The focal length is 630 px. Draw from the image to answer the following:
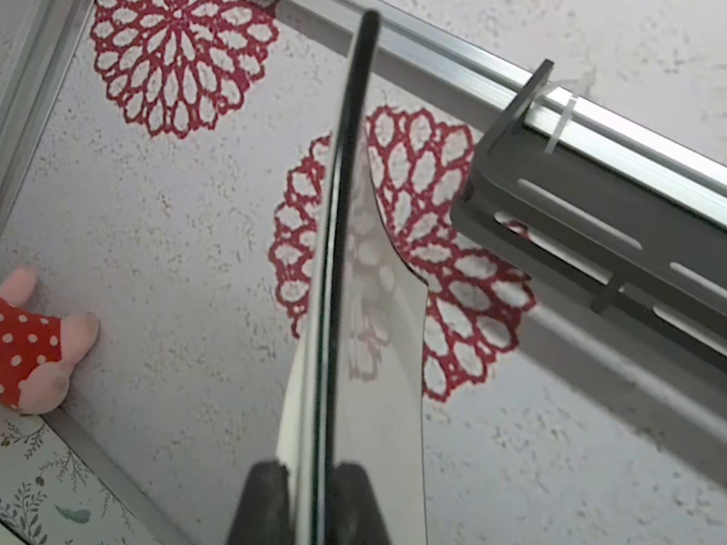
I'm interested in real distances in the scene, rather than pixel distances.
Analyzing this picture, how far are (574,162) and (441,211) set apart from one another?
10.5 centimetres

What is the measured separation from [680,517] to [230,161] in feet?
1.289

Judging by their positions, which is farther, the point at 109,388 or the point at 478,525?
the point at 109,388

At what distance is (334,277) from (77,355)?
0.533m

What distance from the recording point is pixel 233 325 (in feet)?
1.769

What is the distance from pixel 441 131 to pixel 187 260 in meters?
0.247

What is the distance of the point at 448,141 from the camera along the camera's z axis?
0.460 m

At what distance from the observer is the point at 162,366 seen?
567mm

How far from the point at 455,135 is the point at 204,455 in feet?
1.081

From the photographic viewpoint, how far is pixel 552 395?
1.517 ft

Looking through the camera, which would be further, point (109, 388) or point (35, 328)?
point (109, 388)

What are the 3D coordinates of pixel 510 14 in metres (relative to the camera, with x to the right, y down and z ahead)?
(0.104, -0.173, 0.431)

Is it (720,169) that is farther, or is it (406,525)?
(720,169)

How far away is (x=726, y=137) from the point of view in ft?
1.313

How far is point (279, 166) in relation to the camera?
509 millimetres

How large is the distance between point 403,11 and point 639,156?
19.1cm

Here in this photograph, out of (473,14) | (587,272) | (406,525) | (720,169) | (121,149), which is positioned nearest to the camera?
(406,525)

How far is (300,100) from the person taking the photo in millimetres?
495

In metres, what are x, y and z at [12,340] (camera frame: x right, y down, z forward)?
(-0.295, 0.051, 0.519)

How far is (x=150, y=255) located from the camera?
0.560m

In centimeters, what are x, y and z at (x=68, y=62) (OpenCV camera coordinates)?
(-29.2, -19.3, 56.8)

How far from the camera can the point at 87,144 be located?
0.572 metres

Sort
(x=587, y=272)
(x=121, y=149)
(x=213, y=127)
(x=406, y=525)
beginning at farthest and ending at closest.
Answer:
(x=121, y=149) > (x=213, y=127) > (x=587, y=272) > (x=406, y=525)
